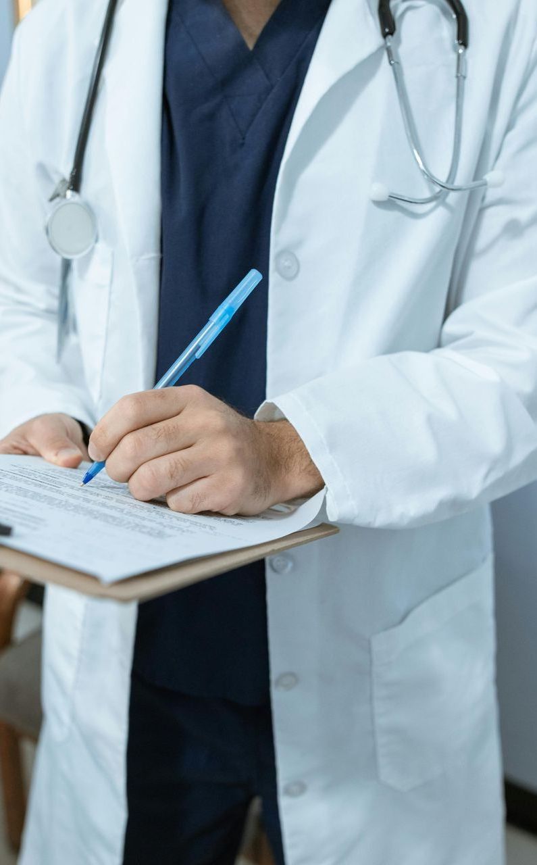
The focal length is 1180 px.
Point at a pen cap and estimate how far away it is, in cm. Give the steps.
Position in the image: (238, 296)
Endpoints: (213, 321), (259, 272)
Size in pixels = sqrt((259 - 213)^2 + (321 - 272)^2) = 67 px
Actual size ≈ 3.7 cm
Depth = focal length * actual size / size in pixels = 1180 * 3.7 / 67 = 65.2 cm
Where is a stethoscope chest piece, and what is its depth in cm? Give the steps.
Position in the image: (71, 227)
Endpoints: (71, 191), (71, 259)
Size in pixels = 259 - 191 = 68 px
Actual size ≈ 4.3 cm
Depth = focal length * actual size / size in pixels = 1180 * 4.3 / 68 = 74.6 cm
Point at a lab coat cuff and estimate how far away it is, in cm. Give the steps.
Position in the image: (314, 450)
Endpoints: (279, 396), (350, 512)
Size in pixels = sqrt((350 - 279)^2 + (512 - 396)^2) = 136 px
Actual size ≈ 7.2 cm
Depth = focal length * actual size / size in pixels = 1180 * 7.2 / 136 = 62.5 cm
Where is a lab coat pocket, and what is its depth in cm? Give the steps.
Position in the image: (433, 682)
Endpoints: (397, 789), (490, 557)
Size in pixels = sqrt((490 - 397)^2 + (789 - 557)^2) = 250 px
Actual size ≈ 16.0 cm
Depth = focal length * actual size / size in pixels = 1180 * 16.0 / 250 = 75.5 cm
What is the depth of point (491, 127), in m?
0.714
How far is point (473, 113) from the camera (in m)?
0.704
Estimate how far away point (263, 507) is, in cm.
62.1
